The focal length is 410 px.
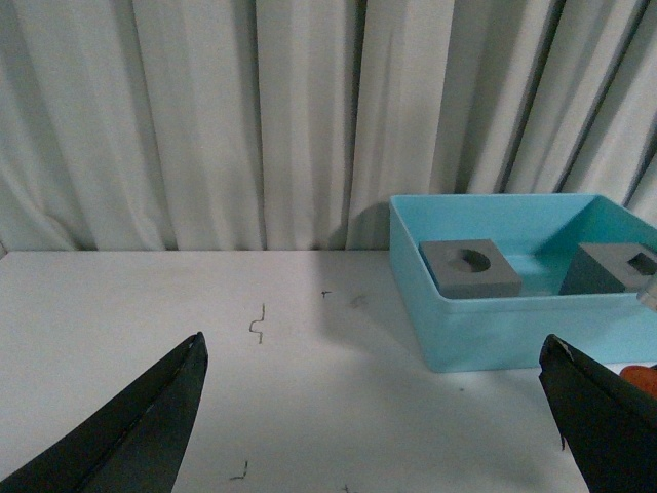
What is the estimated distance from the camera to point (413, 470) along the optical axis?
34.0 cm

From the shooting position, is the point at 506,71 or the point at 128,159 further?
the point at 128,159

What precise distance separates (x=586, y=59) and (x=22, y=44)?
0.657 meters

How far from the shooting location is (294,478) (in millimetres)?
334

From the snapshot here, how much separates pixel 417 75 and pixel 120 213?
43.8 cm

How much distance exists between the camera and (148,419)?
0.073 meters

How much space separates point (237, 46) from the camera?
0.468m

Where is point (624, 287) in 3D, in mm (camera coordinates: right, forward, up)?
(311, 426, -36)

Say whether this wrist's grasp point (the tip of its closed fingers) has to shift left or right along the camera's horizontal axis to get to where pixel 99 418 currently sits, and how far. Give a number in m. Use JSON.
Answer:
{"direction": "left", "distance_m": 0.049}

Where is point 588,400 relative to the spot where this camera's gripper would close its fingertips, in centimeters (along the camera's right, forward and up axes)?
(4.4, -1.9, -0.9)

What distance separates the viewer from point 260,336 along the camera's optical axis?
1.559 feet

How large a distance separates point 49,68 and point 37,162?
5.59 inches

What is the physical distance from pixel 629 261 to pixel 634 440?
0.494 m

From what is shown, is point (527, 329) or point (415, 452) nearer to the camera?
point (415, 452)

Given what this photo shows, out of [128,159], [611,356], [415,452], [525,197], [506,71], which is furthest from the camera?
[525,197]

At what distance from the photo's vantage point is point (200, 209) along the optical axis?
0.582 meters

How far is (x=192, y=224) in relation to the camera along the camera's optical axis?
59.7 centimetres

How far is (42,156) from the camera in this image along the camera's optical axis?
1.780ft

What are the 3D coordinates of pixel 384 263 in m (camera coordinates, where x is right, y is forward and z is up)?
(0.083, 0.603, -0.016)

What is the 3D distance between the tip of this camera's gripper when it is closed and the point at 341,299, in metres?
0.433

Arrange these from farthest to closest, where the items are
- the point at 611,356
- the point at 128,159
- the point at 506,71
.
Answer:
the point at 128,159, the point at 506,71, the point at 611,356

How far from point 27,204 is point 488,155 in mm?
643

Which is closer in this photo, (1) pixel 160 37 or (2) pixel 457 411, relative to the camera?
(2) pixel 457 411

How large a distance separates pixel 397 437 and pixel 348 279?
242 mm

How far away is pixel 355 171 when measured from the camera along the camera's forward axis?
21.64 inches

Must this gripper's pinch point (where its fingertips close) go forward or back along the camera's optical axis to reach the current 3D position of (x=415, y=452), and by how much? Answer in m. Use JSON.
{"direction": "forward", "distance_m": 0.253}

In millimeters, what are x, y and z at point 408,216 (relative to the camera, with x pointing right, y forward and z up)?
(113, 581, 52)
